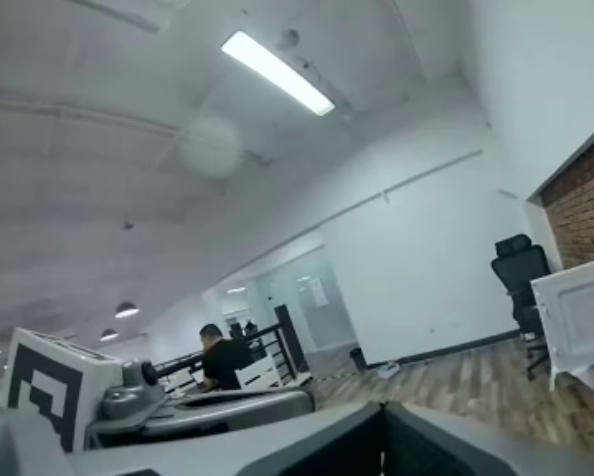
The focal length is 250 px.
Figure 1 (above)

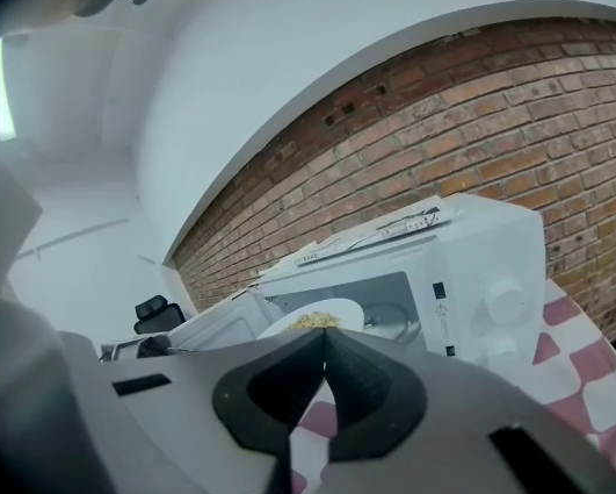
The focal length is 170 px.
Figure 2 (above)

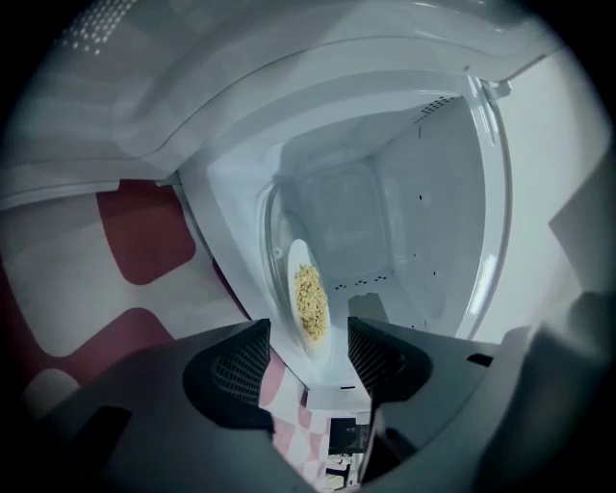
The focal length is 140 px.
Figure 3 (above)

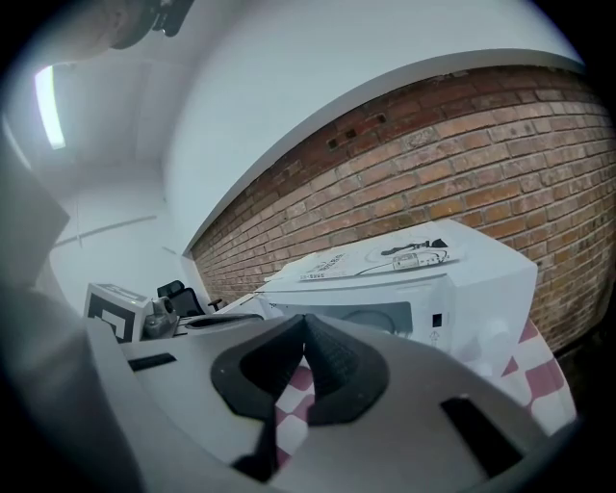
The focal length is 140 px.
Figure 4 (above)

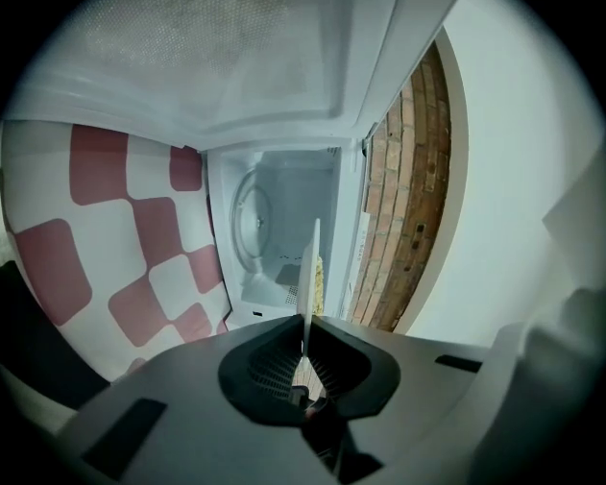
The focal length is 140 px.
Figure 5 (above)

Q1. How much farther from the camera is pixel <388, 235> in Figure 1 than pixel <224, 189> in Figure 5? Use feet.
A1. 8.7 feet.

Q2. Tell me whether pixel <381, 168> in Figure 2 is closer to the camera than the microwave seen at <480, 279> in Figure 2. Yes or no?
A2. No.

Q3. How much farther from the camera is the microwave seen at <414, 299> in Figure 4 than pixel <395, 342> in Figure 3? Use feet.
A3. 0.3 feet.

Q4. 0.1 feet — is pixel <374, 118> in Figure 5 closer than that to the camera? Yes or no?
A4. No.

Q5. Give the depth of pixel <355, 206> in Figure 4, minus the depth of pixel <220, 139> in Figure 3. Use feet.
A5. 1.4 feet.

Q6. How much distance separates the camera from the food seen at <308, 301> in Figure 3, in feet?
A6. 0.5 feet.

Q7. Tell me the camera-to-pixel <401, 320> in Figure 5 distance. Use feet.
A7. 2.0 feet.

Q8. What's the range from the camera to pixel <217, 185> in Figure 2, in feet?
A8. 2.5 feet.

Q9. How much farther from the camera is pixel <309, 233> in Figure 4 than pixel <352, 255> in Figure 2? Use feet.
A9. 1.4 feet.

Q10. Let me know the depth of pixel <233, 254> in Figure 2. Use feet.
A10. 3.4 feet.

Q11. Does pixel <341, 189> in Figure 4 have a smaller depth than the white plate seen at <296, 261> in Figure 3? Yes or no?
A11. No.

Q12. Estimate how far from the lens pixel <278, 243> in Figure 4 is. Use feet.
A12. 2.5 feet.

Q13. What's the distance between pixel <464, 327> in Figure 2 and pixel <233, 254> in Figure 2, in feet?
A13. 3.6 feet.

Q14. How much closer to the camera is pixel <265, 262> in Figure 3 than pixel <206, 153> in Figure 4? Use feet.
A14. 1.9 feet.

